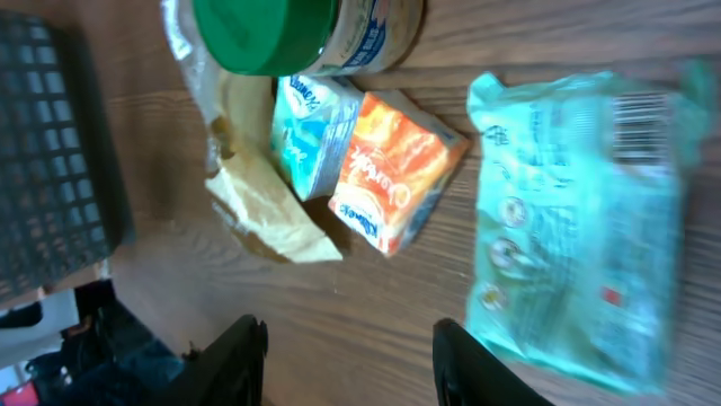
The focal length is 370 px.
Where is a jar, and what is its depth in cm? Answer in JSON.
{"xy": [268, 37], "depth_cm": 12.9}
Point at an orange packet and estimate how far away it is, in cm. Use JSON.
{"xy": [407, 150], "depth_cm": 17.0}
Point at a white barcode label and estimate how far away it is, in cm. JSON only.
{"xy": [639, 107], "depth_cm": 11.4}
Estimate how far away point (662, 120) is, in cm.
11.0
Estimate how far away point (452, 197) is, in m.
0.192
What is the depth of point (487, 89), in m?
0.151
